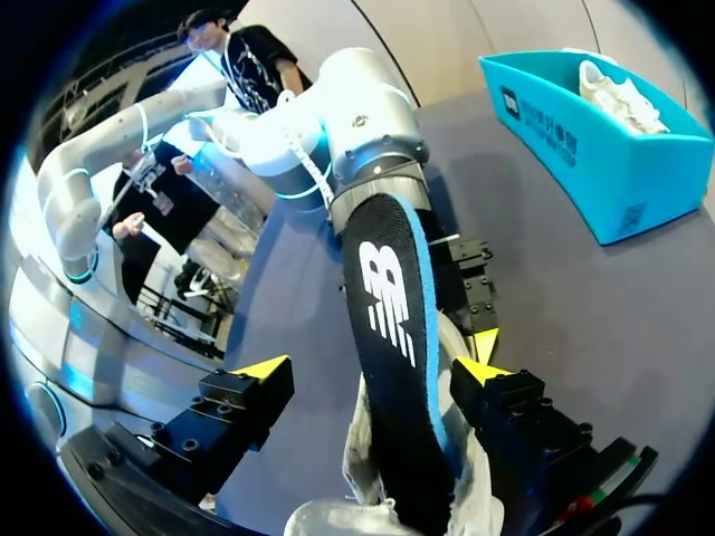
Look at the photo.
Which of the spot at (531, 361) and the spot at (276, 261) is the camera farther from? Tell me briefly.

the spot at (276, 261)

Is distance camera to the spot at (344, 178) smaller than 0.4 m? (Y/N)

Y

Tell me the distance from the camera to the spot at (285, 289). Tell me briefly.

Maybe 0.395 m.

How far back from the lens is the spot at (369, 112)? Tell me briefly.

Approximately 0.176 m.

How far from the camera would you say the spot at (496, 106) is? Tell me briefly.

0.324 m from the camera.

